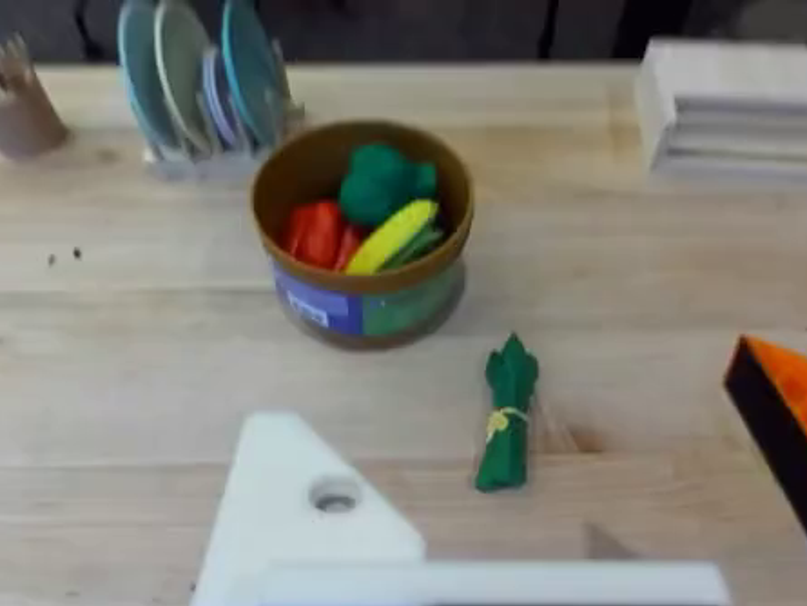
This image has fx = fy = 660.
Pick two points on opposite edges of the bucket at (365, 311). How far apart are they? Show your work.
Physical span: about 15.3 cm
Edges: (362, 122), (362, 347)
Span in the image = 347 - 122 = 225 px
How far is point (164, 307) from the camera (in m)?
0.480
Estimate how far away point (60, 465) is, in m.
0.414
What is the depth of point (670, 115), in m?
0.523
